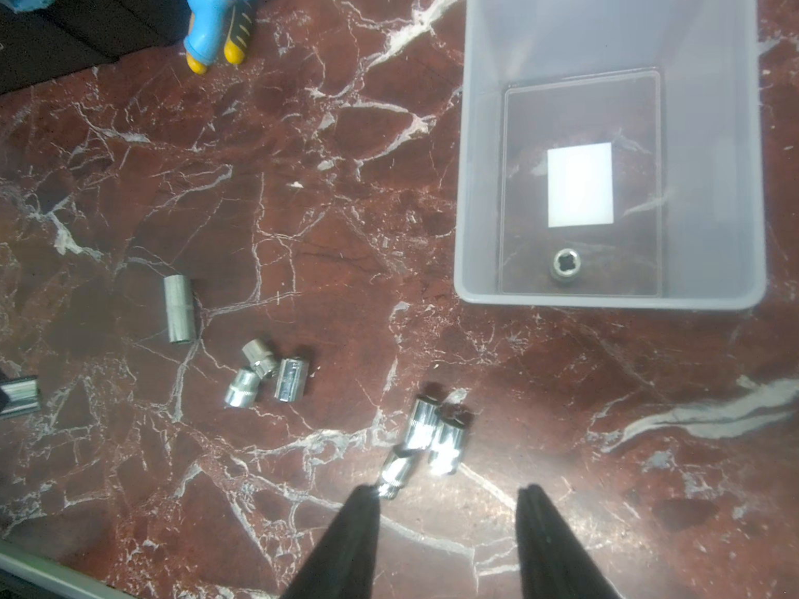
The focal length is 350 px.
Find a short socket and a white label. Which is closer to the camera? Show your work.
Short socket: pixel (262, 360), depth ≈ 23.9 cm
White label: pixel (579, 166), depth ≈ 20.7 cm
Comparison: 20.7 < 23.9
Answer: white label
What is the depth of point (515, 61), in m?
0.206
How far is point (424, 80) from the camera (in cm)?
24.2
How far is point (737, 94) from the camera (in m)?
0.132
